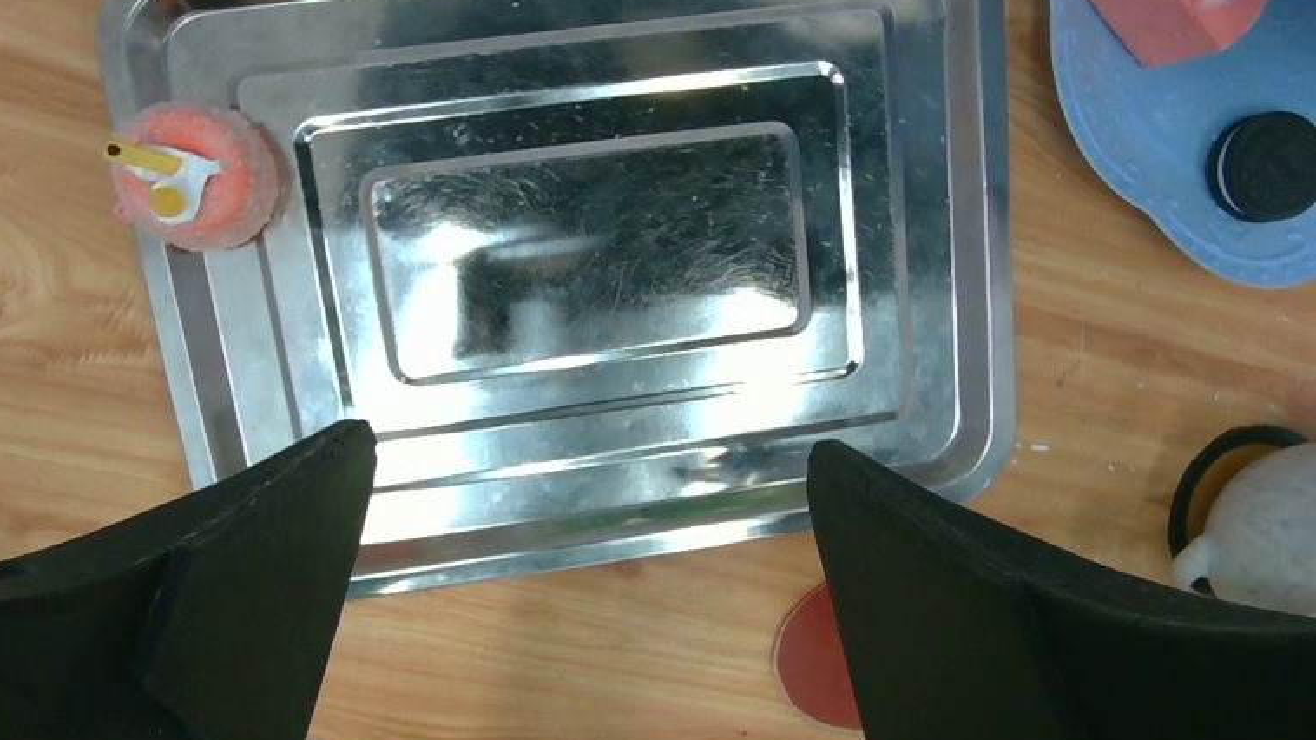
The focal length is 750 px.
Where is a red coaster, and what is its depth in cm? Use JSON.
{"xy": [811, 674], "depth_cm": 35.0}
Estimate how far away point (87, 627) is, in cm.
6.7
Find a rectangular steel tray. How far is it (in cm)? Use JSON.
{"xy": [627, 261], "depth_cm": 31.1}
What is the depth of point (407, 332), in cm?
30.9
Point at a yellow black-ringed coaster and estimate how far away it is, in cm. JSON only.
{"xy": [1247, 443], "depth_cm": 34.8}
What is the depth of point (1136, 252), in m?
0.33
